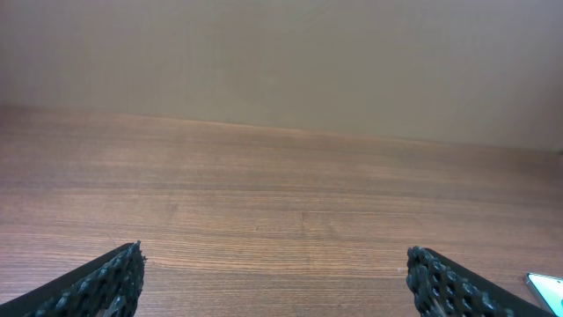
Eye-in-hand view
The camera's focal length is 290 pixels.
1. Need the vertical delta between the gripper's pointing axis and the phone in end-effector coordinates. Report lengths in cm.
19.5cm down
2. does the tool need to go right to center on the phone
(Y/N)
Y
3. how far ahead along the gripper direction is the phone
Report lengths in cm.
15.3cm
